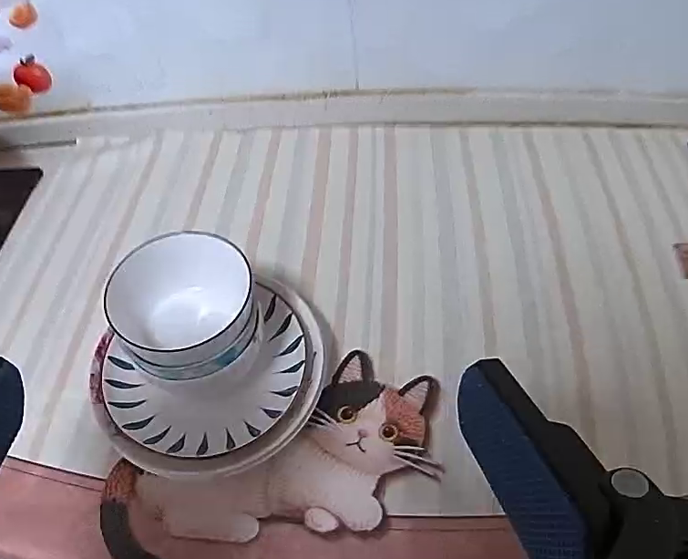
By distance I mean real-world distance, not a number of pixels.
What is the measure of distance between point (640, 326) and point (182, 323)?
0.437m

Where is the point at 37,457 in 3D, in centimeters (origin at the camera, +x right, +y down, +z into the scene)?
(-27.5, 17.6, 45.2)

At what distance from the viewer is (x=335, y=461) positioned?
0.453 metres

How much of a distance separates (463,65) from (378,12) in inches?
5.03

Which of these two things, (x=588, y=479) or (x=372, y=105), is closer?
(x=588, y=479)

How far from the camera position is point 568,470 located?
88mm

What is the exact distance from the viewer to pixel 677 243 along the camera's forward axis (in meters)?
0.566

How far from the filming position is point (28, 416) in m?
0.477

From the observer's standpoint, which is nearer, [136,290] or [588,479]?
[588,479]

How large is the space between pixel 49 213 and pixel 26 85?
21.2 centimetres

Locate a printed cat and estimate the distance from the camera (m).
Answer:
(353, 453), 0.457 m

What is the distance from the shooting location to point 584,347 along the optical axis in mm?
502

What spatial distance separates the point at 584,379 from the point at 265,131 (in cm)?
49.4

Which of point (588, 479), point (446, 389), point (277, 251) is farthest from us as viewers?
point (277, 251)

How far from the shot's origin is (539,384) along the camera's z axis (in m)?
0.485

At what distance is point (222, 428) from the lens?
0.448 m

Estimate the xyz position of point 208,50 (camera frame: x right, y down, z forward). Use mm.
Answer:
(-164, -283, 643)

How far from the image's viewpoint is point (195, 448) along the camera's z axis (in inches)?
17.01
